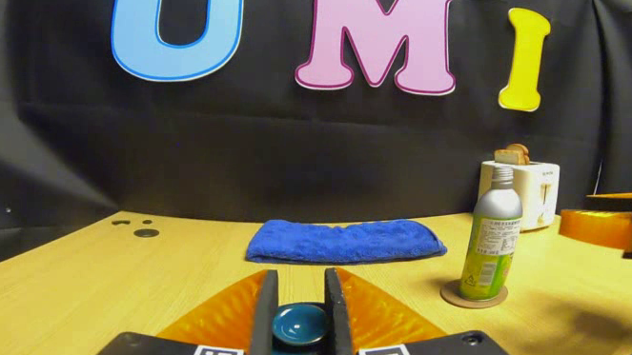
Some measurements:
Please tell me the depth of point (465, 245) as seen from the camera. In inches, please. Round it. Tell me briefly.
Point (465, 245) is at a depth of 22in.
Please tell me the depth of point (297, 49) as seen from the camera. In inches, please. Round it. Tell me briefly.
Point (297, 49) is at a depth of 22in.
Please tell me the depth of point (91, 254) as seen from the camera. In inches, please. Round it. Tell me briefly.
Point (91, 254) is at a depth of 16in.
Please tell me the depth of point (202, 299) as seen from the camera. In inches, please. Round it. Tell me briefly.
Point (202, 299) is at a depth of 14in.
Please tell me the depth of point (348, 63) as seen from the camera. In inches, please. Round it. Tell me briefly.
Point (348, 63) is at a depth of 23in.
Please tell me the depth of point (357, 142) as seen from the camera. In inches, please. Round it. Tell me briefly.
Point (357, 142) is at a depth of 26in.
